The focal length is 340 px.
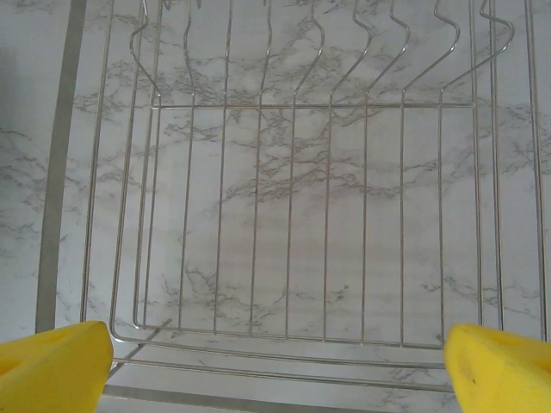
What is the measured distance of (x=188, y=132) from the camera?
1.077 ft

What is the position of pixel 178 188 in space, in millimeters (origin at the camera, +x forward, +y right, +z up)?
(323, -92, 20)

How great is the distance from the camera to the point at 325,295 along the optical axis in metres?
0.295

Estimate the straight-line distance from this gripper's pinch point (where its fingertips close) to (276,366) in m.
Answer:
0.225

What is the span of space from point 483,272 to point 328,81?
0.217 metres

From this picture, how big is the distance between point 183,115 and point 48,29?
18.6 centimetres

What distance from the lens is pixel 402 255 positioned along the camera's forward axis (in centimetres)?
29.0

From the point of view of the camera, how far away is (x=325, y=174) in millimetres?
309

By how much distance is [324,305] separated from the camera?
294 millimetres

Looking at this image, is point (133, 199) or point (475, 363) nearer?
point (475, 363)

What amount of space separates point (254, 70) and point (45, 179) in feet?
0.779

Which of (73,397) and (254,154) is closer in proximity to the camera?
(73,397)

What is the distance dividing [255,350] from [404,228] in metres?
0.169

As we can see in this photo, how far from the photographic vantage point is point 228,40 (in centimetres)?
33.1

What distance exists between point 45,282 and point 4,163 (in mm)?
142

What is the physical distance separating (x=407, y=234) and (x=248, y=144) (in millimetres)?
166

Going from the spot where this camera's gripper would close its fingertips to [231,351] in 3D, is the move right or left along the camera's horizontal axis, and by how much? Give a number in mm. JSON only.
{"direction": "left", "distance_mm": 37}

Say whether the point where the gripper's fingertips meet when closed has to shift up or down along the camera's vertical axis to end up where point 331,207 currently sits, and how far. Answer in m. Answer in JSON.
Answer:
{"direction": "up", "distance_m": 0.037}

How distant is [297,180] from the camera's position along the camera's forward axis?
12.24 inches

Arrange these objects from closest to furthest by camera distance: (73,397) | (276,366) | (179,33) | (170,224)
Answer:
(73,397)
(276,366)
(170,224)
(179,33)

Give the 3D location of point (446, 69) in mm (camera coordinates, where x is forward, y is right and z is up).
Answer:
(307, 156, 128)

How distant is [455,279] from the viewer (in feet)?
0.937

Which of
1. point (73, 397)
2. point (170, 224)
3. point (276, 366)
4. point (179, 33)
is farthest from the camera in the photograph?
point (179, 33)

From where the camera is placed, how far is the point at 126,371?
12.14 inches

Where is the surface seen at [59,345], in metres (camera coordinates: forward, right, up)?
(0.075, -0.048, -0.031)

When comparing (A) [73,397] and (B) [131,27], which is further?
(B) [131,27]

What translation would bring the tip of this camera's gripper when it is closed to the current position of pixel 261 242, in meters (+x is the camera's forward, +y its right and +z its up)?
(0.215, -0.013, 0.006)
